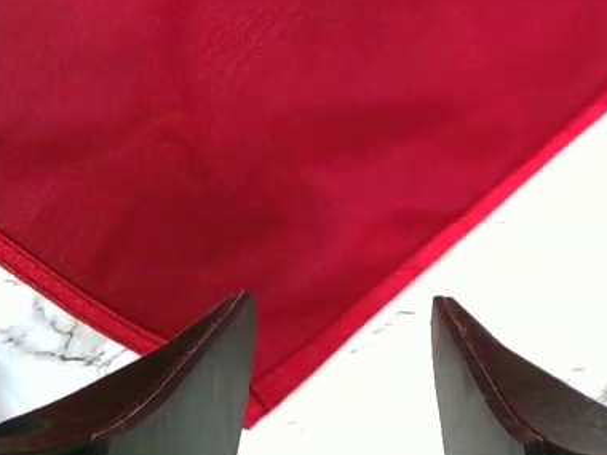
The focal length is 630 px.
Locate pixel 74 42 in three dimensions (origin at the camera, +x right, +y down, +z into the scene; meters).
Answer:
(-0.051, -0.041, 0.145)

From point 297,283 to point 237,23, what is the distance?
7.6cm

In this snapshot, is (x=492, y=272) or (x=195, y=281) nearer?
(x=195, y=281)

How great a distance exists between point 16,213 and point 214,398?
0.259 feet

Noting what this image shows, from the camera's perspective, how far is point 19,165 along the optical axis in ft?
0.504

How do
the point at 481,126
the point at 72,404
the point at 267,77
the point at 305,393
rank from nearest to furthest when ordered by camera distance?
the point at 72,404, the point at 267,77, the point at 481,126, the point at 305,393

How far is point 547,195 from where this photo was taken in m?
0.199

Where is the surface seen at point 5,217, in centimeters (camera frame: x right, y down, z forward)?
(-7.1, -0.2, 15.8)

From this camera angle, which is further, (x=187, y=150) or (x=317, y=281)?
(x=317, y=281)

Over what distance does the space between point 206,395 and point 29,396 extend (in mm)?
98

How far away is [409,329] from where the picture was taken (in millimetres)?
207

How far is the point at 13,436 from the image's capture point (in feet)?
0.233

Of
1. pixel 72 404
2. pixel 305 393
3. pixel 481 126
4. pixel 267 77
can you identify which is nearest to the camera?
pixel 72 404

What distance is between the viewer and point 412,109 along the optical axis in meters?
0.174

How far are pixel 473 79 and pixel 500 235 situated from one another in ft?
0.179

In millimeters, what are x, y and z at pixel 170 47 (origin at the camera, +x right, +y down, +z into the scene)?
(-31, -42, 151)

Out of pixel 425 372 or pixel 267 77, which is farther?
pixel 425 372

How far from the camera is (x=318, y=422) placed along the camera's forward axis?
21.3 cm

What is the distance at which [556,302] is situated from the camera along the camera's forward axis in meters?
0.220

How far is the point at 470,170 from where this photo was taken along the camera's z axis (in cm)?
18.7

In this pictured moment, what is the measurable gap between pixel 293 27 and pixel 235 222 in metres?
0.054

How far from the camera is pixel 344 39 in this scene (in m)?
0.161

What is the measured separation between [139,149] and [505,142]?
106 mm
